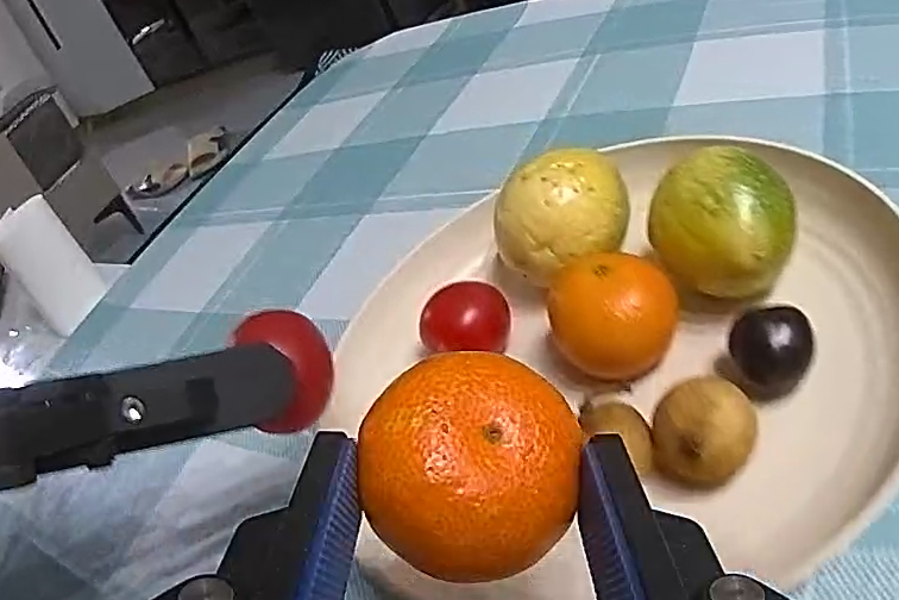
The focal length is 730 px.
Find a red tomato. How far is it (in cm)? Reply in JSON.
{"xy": [469, 318], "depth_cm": 24.5}
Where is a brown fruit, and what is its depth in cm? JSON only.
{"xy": [706, 420], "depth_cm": 17.5}
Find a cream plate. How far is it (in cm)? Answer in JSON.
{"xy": [846, 436], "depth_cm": 17.9}
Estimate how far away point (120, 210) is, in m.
1.709
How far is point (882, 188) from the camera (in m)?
0.248
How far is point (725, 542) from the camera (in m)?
0.172
